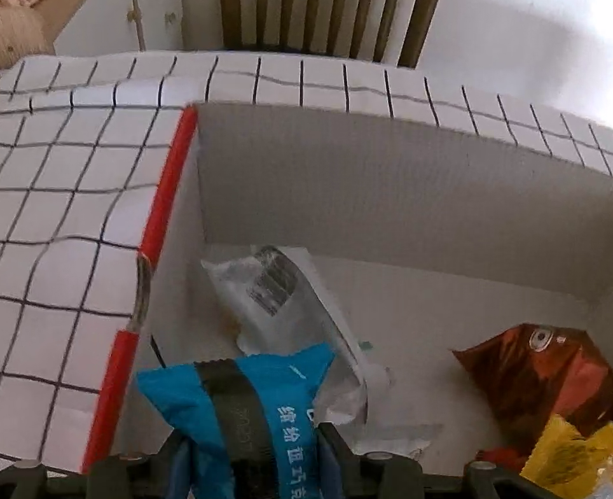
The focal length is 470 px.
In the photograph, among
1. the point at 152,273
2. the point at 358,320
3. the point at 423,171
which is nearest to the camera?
the point at 152,273

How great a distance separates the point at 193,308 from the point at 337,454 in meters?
0.148

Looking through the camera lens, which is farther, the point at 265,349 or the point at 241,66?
the point at 241,66

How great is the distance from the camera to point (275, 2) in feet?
2.941

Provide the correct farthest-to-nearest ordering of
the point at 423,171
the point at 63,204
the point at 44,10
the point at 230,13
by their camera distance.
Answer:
1. the point at 230,13
2. the point at 44,10
3. the point at 63,204
4. the point at 423,171

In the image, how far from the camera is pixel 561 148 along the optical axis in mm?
381

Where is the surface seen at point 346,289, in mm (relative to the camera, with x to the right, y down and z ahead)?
(23, 22, 266)

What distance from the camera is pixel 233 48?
97.0cm

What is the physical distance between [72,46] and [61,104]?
0.142 meters

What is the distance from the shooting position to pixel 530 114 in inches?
15.87

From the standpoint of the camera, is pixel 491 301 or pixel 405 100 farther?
pixel 405 100

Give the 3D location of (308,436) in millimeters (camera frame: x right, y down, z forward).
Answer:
(1, 48, 116)

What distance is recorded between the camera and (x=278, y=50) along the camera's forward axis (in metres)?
0.965

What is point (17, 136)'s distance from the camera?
0.317 metres

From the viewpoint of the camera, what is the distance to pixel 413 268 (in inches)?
11.01

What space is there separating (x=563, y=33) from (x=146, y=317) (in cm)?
114.4

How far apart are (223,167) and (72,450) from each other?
0.516ft

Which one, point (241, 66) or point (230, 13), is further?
point (230, 13)

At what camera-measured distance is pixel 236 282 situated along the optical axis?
0.734ft

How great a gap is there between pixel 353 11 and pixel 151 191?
76.2 centimetres

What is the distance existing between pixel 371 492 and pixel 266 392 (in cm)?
4.5

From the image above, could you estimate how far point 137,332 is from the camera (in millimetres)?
142

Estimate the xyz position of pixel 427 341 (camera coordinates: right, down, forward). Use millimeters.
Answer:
(68, 49, 254)
